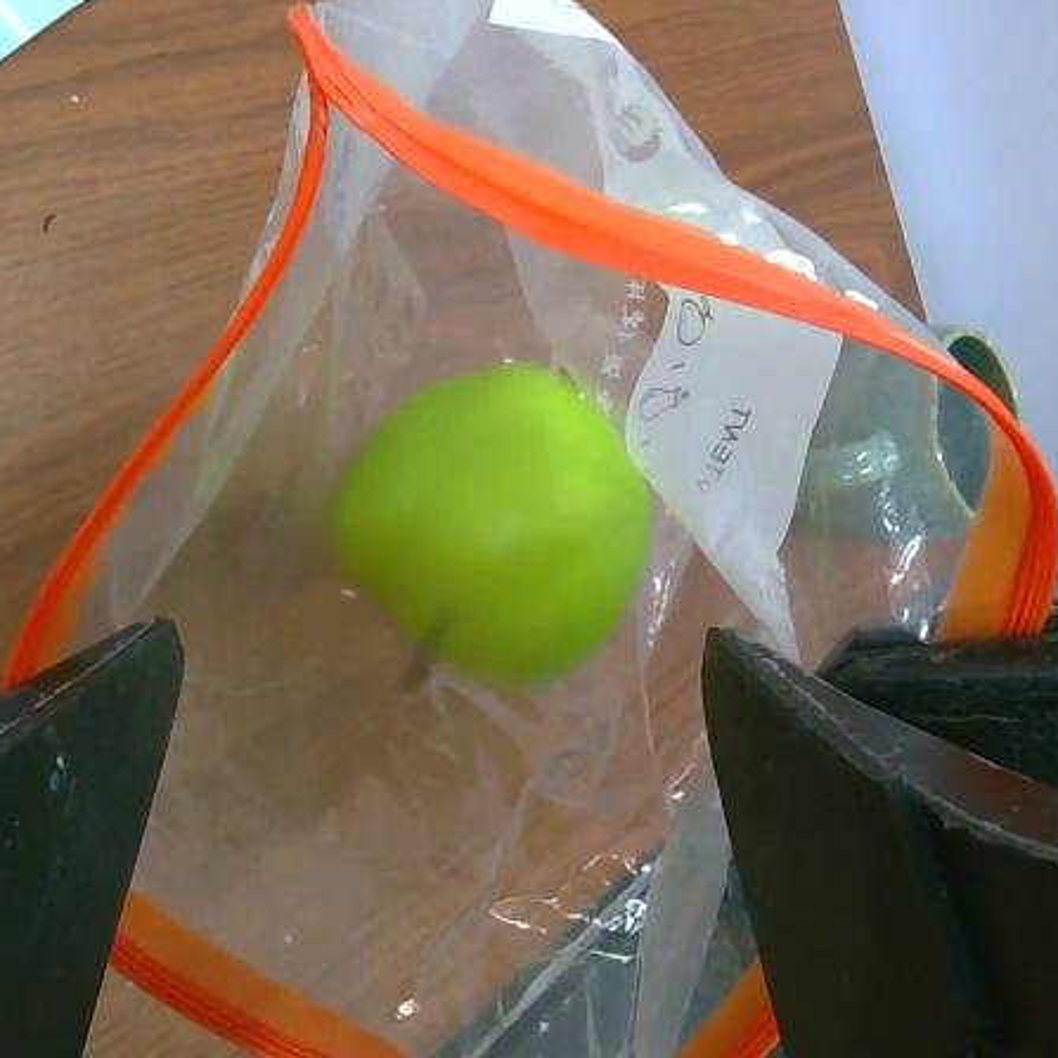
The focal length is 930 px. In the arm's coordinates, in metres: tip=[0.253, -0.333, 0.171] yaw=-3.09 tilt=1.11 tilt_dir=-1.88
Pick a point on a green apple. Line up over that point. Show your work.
Green apple: at (491, 512)
Where the gripper would land: (146, 643)
Error right in the image ~ 0.089 m
Error up in the image ~ 0.041 m
Image right, in the arm's axes = (cos(yaw), sin(yaw)) = (cos(-3.09), sin(-3.09)) = (-0.999, -0.052)
Image up, in the arm's axes = (-sin(yaw), cos(yaw)) = (0.052, -0.999)
Move = error right * image right + error up * image up = 0.089 * (-0.999, -0.052) + 0.041 * (0.052, -0.999) = (-0.087, -0.046) m
Goal = tip + move = (0.253, -0.333) + (-0.087, -0.046) = (0.166, -0.379) m
Distance to move = sqrt((-0.087)**2 + (-0.046)**2) = 0.098 m
Lined up before the move (within 0.02 m)? 0.098 >= 0.02, so no
